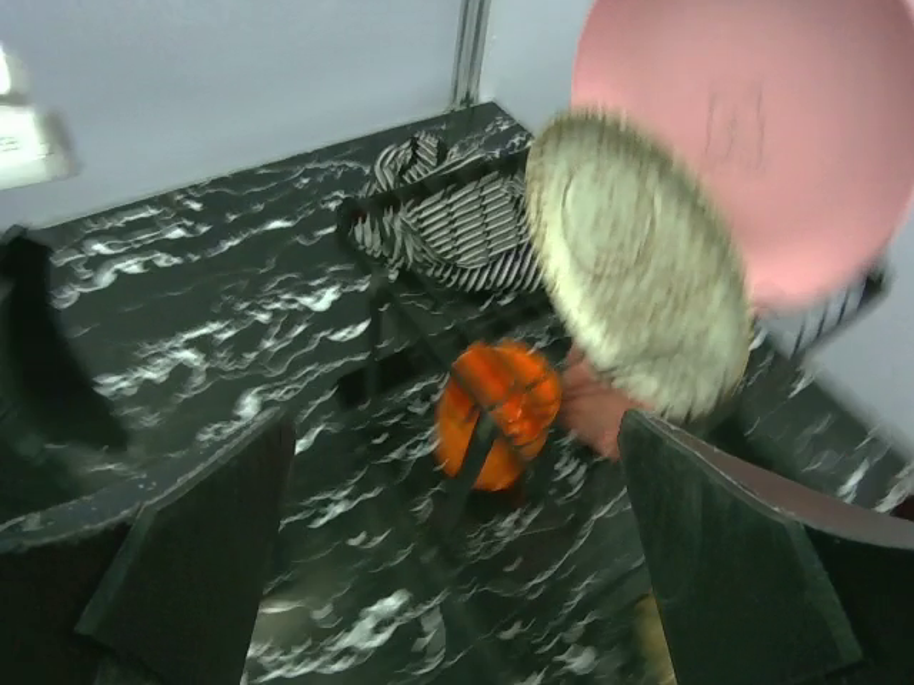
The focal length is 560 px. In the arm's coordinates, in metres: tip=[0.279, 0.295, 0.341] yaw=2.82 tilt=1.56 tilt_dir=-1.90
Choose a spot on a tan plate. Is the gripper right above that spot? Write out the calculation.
Tan plate: pixel (639, 263)
Where the gripper would land: (400, 661)
Gap right in the picture: about 0.104 m
Gap up in the picture: about 0.142 m
Picture right, in the arm's axes = (cos(yaw), sin(yaw)) = (cos(2.82), sin(2.82)) = (-0.949, 0.316)
Picture up, in the arm's axes = (-sin(yaw), cos(yaw)) = (-0.316, -0.949)
Move = gap right * picture right + gap up * picture up = 0.104 * (-0.949, 0.316) + 0.142 * (-0.316, -0.949) = (-0.144, -0.102) m
New position = tip + move = (0.279, 0.295) + (-0.144, -0.102) = (0.135, 0.193) m
Distance to move = sqrt((-0.144)^2 + (-0.102)^2) = 0.176 m
Lined up (within 0.02 m)? 0.176 >= 0.02, so no
